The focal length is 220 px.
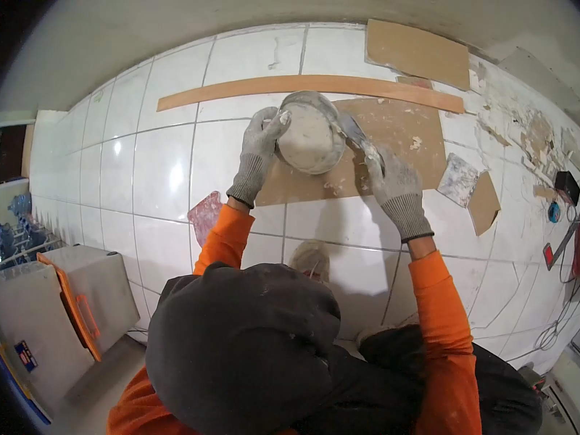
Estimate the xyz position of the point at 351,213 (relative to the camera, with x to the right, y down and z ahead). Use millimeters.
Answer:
(148, -11, 526)

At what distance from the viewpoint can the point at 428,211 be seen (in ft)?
1.558

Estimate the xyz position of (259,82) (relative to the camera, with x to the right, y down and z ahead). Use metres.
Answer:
(-0.090, -0.359, 0.515)

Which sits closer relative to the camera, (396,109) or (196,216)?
(396,109)

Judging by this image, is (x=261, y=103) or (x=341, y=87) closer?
(x=341, y=87)

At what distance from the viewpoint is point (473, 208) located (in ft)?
1.428

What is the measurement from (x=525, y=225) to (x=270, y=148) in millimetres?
769

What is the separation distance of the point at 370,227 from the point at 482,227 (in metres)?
0.333

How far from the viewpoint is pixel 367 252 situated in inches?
20.72

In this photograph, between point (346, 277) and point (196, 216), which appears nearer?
point (346, 277)

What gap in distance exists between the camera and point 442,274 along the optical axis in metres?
0.302

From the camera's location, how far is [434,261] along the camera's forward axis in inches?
12.06

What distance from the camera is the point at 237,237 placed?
1.226 ft

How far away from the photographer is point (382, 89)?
1.471 feet

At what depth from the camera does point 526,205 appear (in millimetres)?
383

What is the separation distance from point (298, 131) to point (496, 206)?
1.834ft

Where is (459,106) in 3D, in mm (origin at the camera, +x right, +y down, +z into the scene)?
(428, -300, 402)

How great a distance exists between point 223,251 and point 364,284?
372 mm

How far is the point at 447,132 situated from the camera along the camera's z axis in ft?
1.405

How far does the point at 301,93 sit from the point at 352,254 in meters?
0.393

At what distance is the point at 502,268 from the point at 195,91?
1090mm
